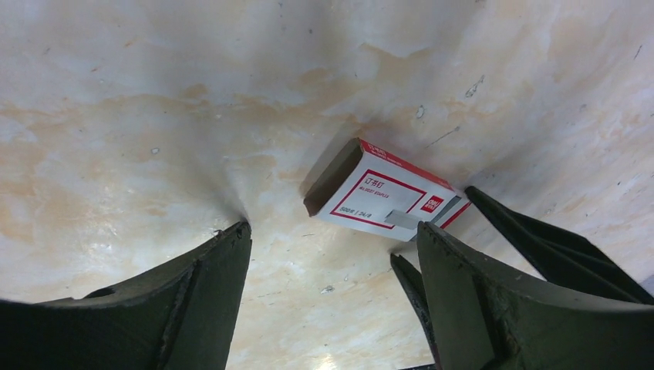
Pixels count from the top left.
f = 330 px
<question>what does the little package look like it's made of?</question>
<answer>it looks like it's made of thin printed cardboard.</answer>
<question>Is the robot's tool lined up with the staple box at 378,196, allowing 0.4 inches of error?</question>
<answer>no</answer>
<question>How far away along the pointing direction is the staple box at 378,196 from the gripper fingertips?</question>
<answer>about 0.4 inches</answer>
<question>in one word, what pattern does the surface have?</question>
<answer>marbled</answer>
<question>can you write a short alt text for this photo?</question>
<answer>a small red and white box sits near the dark fingers of a gripper.</answer>
